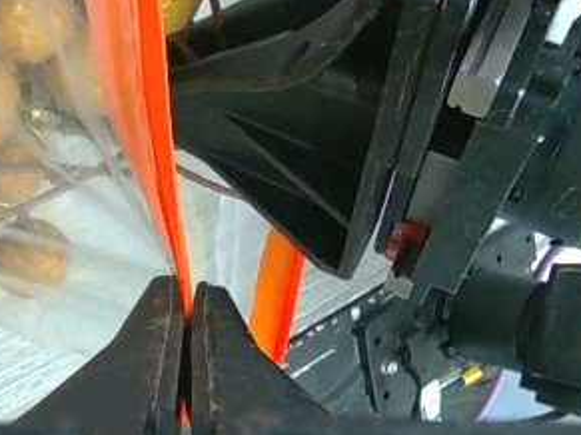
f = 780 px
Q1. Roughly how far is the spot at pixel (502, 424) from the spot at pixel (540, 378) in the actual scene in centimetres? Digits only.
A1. 48.7

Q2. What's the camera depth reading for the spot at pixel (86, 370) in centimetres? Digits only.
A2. 9.5

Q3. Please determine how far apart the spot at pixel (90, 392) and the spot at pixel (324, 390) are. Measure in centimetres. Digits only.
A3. 41.4

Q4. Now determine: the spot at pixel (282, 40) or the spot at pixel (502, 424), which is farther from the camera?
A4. spot at pixel (282, 40)

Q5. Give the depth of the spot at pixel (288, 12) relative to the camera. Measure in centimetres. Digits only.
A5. 20.0

